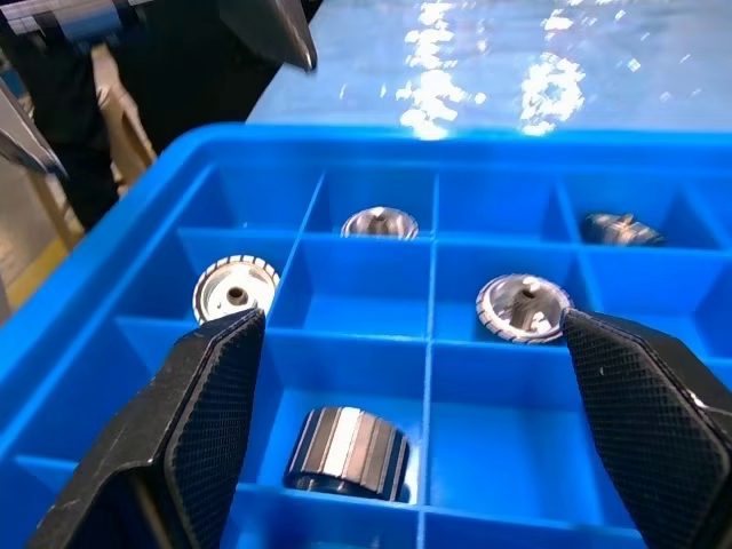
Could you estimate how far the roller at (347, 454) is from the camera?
Its depth is about 124mm.

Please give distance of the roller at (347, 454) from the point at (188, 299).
approx 102mm

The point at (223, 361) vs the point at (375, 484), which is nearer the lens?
The point at (223, 361) is closer.

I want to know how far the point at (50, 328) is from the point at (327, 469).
Looks like 90mm.

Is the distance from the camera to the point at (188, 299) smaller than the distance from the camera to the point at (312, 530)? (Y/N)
N.

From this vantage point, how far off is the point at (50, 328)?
Looks like 130mm.

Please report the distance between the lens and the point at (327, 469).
Its depth is about 121mm.

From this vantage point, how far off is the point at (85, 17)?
Depth: 135mm.

